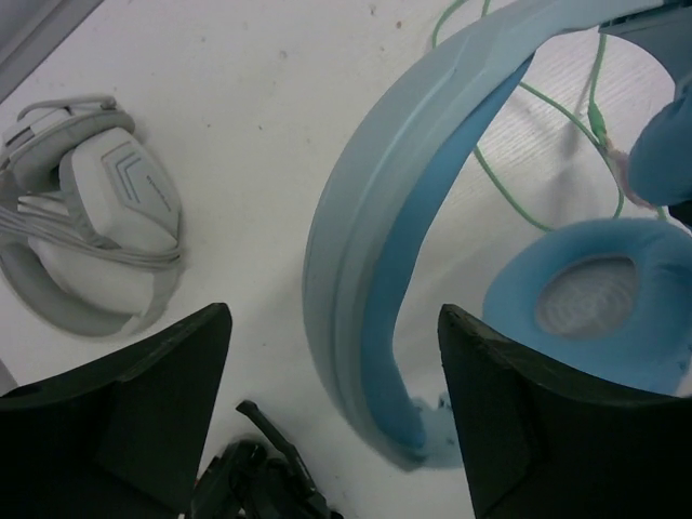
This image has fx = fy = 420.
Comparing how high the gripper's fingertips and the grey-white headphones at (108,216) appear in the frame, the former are lower.
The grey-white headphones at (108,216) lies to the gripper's left.
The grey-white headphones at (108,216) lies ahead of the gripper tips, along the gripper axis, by 16.2 cm.
